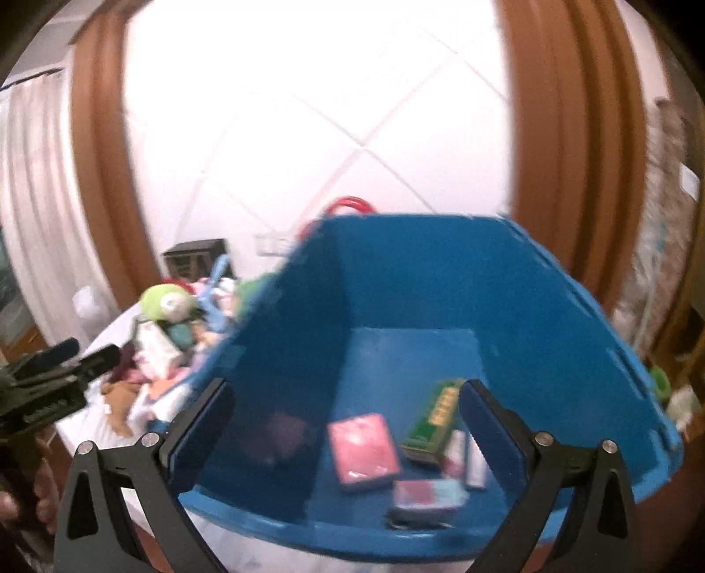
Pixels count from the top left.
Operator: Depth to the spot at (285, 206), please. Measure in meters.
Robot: 0.837 meters.
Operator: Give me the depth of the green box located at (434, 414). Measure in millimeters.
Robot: 393 millimeters.
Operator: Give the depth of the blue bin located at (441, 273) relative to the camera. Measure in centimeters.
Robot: 58.5 centimeters.
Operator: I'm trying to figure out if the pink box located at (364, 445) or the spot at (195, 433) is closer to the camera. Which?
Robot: The spot at (195, 433).
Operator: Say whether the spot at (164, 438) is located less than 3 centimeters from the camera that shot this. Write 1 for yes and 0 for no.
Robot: 0
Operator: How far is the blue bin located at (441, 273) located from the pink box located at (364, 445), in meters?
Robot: 0.399 meters.
